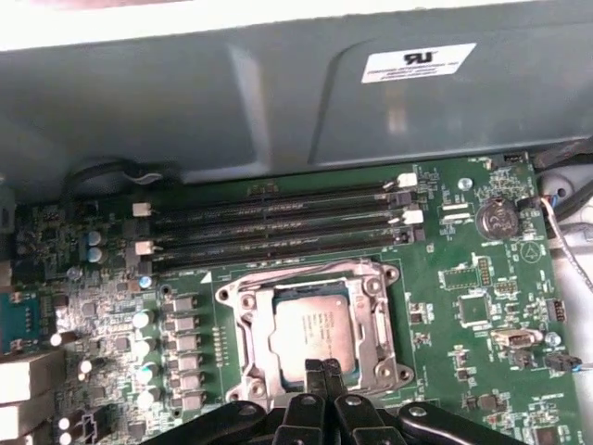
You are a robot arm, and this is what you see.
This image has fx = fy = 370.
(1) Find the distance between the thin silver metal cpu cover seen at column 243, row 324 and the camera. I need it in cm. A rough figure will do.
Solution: 20 cm, roughly.
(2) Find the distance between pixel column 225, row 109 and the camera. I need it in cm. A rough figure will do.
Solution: 13 cm, roughly.
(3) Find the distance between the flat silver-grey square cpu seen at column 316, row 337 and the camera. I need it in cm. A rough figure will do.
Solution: 19 cm, roughly.
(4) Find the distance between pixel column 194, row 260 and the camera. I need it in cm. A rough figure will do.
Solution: 20 cm, roughly.
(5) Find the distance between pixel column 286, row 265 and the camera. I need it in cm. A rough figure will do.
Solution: 21 cm, roughly.
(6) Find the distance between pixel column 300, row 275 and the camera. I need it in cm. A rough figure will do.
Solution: 20 cm, roughly.
